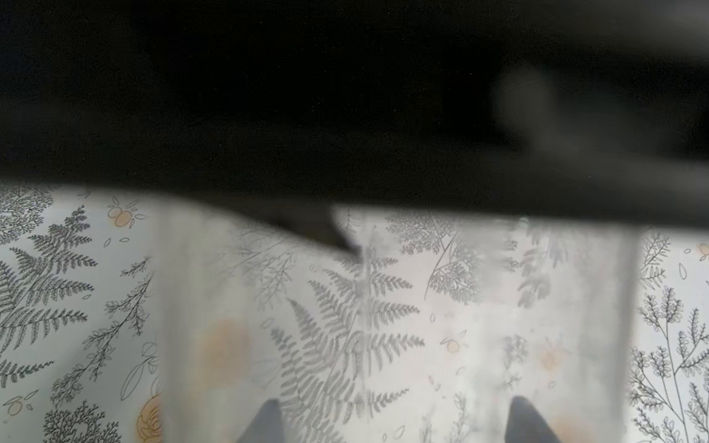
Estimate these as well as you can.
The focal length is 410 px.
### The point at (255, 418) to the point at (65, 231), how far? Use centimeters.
About 20.3 cm.

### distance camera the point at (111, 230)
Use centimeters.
The depth is 33.4 cm.

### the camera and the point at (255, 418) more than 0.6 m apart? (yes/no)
no

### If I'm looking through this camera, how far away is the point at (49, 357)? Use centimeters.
29.5 cm from the camera.

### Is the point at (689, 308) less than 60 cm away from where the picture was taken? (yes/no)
yes

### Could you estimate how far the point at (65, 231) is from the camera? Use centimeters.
It's roughly 33.6 cm from the lens.

